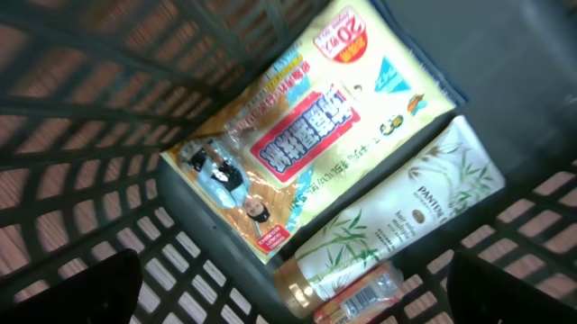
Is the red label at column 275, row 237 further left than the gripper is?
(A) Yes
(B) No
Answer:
(A)
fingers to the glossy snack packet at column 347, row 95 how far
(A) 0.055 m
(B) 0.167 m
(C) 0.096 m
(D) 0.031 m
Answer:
(B)
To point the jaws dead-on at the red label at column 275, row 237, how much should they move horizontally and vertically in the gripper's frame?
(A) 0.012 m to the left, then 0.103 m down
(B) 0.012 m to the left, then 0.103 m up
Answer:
(A)
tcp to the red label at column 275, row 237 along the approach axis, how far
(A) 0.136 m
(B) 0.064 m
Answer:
(A)
